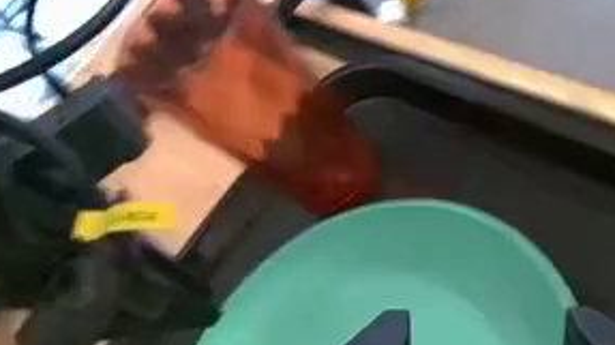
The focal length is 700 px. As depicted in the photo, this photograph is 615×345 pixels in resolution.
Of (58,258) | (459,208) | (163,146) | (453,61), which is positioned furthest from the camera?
(163,146)

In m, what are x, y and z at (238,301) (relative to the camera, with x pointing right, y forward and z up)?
(-0.041, 0.446, -0.081)

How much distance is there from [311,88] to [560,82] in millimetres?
157

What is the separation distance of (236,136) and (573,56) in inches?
53.93

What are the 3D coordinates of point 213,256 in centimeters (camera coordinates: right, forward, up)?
(-6.7, 52.9, -6.2)

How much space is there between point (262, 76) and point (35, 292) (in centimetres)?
15.9

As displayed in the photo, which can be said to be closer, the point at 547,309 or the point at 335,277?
the point at 547,309

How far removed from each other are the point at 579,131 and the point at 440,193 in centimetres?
9.9

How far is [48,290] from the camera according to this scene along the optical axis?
323 mm

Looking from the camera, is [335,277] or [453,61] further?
[453,61]

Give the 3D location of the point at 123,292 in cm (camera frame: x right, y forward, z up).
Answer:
(-9.0, 36.5, -6.1)

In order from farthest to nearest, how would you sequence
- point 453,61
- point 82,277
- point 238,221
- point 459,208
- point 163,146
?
point 163,146
point 238,221
point 453,61
point 459,208
point 82,277

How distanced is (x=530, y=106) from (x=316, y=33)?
9.32 inches

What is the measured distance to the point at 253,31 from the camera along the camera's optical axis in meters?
0.393

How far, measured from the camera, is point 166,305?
38.3 centimetres

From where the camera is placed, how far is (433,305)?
0.395 m

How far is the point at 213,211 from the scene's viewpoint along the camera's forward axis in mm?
531

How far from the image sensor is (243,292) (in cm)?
44.6

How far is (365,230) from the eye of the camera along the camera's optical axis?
1.387ft

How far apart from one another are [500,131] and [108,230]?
233mm

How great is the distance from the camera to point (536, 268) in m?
0.331

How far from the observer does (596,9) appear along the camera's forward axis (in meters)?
1.614

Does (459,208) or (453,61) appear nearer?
(459,208)
